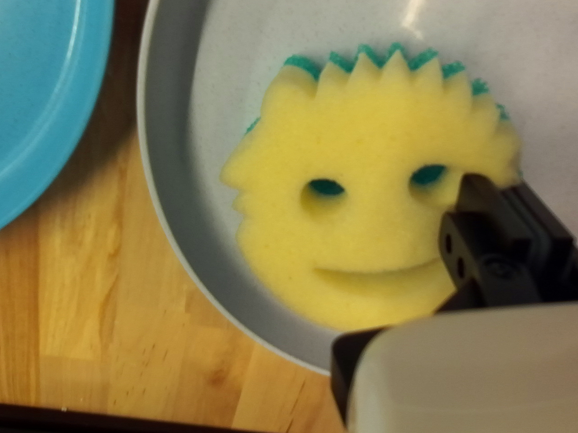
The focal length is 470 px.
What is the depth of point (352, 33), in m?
0.168
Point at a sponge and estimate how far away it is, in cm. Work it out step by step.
Location: (348, 228)
Edge pixels: (290, 308), (437, 58)
Span in the image = √((437 − 290)² + (308 − 58)²) = 290 px
Real span ≈ 9.9 cm
Depth = focal length × real span / span in the image = 470 × 9.9 / 290 = 16.0 cm
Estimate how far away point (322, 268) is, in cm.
17.1
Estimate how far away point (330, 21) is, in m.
0.166
